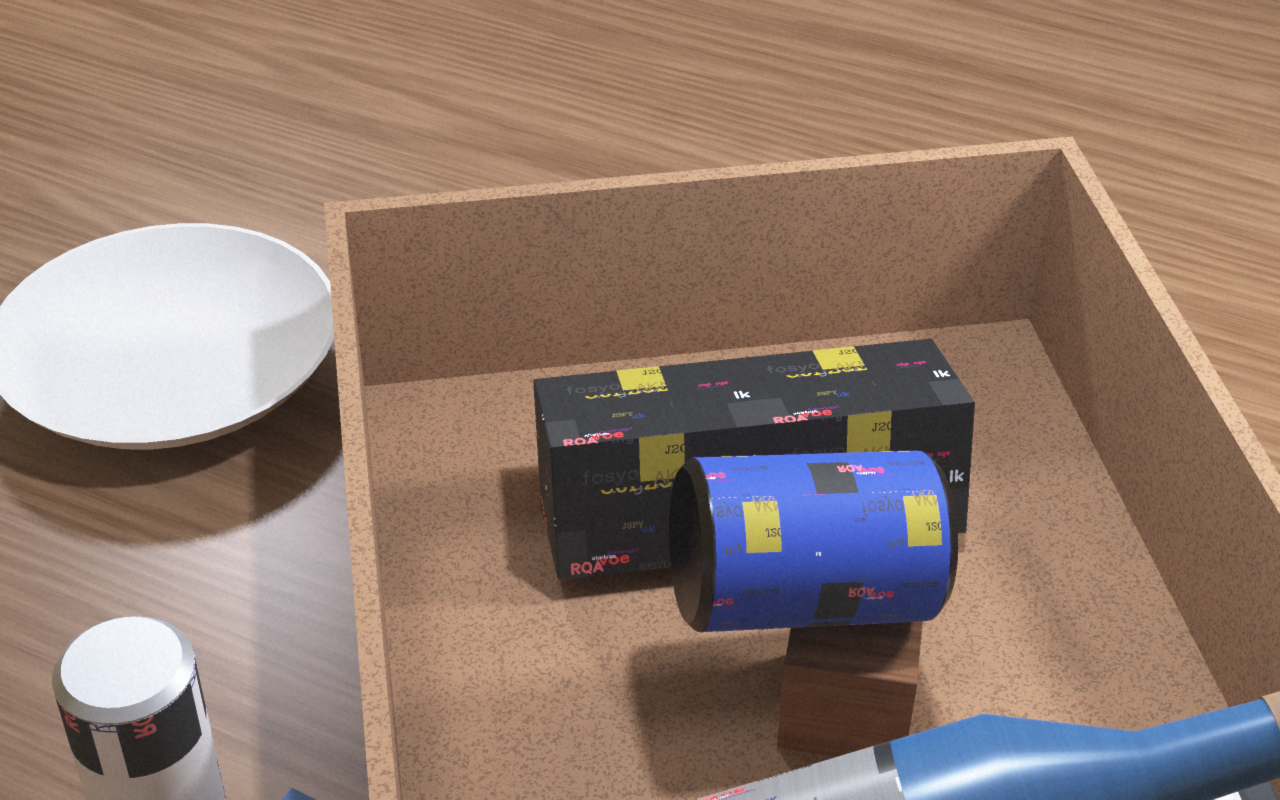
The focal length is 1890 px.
### how about the cube at (x=848, y=686), is it farther than 20 inches from the camera
Write 1 for yes and 0 for no.
1

### Depth estimate for the box at (x=726, y=411), please. I need it in inches. Tell me briefly.
Looks like 35.3 inches.

### Tell me the distance from the viewpoint to the can at (x=811, y=540). I need it in inches. Tell me briefly.
The depth is 30.5 inches.

### Check which of the bowl at (x=163, y=335) and pixel (x=1204, y=695) is farther from the camera. Tell me briefly.
The bowl at (x=163, y=335), by depth.

### What's the as-the-crow-flies distance from the bowl at (x=163, y=335) to the cube at (x=848, y=686)? I need it in inches. Tell me briefly.
Approximately 18.3 inches.

### Tell me how far into the scene pixel (x=1182, y=411) sits, measured from the camera. I need it in inches. Tell me briefly.
35.0 inches from the camera.

### nearer the camera? pixel (x=591, y=64) or pixel (x=1246, y=402)
Tell me briefly.
Pixel (x=1246, y=402), by the look of it.

### depth from camera for pixel (x=94, y=285)
I need it in inches. Tell me briefly.
Somewhere near 42.3 inches.

